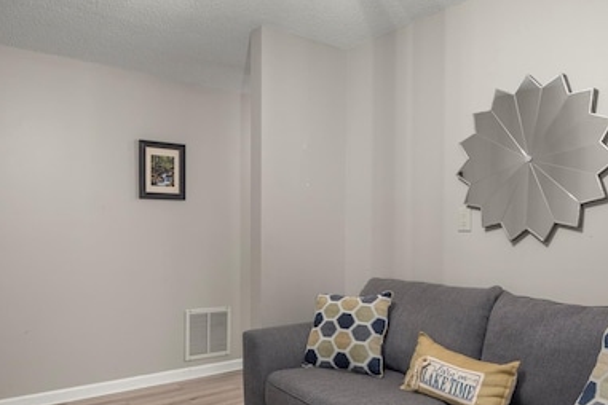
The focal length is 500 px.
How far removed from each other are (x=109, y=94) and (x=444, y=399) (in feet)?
10.2

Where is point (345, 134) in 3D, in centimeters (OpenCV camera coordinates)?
(29, -47, 355)

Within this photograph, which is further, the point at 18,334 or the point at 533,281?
the point at 18,334

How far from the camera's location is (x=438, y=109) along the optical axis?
2.94m

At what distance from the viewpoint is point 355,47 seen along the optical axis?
3537 millimetres

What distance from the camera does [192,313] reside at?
4010 millimetres

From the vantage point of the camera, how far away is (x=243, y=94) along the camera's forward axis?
440 centimetres

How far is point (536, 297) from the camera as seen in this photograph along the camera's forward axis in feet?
7.79

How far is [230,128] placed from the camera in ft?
14.2

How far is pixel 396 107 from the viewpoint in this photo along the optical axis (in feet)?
10.5

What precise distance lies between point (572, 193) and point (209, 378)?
2997 mm

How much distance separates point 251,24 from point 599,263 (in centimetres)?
230

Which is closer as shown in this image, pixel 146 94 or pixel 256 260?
pixel 256 260

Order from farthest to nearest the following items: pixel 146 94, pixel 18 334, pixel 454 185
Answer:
pixel 146 94, pixel 18 334, pixel 454 185

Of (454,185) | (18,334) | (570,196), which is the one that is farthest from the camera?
(18,334)

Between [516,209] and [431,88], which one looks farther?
[431,88]

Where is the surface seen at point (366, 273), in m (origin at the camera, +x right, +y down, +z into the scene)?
(0.42, 0.48, 3.33)

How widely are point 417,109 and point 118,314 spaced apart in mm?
2560

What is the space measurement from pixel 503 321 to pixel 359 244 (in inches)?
53.5

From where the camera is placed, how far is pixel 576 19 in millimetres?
2331

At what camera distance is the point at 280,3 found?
2852 mm

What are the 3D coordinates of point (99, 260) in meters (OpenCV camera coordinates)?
(-1.48, 0.43, 3.64)

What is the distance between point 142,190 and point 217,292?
3.40 ft
